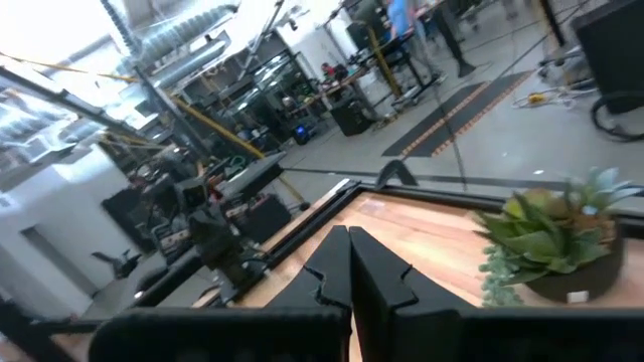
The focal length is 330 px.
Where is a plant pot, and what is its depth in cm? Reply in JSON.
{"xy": [591, 280], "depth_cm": 26.9}
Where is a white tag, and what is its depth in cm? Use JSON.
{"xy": [578, 297], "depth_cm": 28.6}
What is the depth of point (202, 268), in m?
1.144
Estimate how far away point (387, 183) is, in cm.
75.3
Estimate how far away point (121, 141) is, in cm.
496.4
